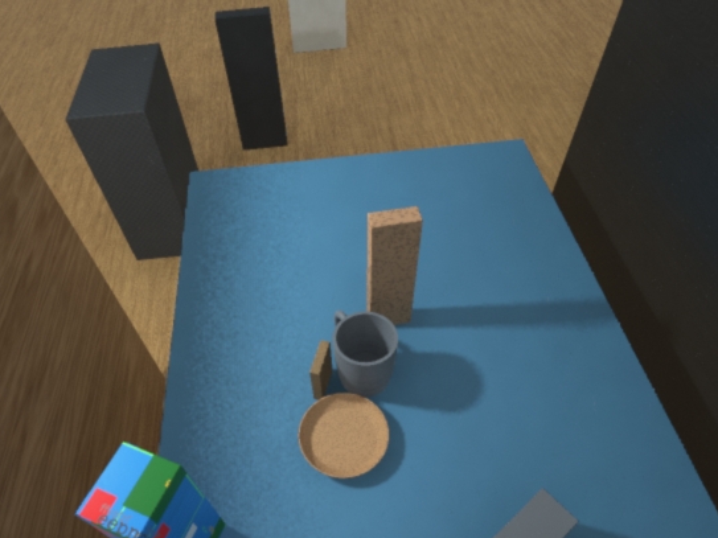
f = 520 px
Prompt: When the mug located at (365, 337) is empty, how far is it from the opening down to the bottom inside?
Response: 8.3cm

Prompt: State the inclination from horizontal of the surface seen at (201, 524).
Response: 90 deg

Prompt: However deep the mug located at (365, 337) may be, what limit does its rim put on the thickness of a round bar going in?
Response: 7.2cm

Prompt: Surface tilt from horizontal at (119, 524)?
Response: 1 deg

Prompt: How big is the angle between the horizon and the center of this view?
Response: 48 deg

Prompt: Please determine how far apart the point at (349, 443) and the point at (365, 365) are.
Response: 10.7cm

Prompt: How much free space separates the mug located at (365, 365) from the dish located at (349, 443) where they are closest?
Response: 0.5cm

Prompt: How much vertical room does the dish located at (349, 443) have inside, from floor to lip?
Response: 1.5cm

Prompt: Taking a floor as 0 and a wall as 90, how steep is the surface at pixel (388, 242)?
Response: 90 deg

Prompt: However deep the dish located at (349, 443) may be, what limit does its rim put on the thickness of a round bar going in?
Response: 10.8cm

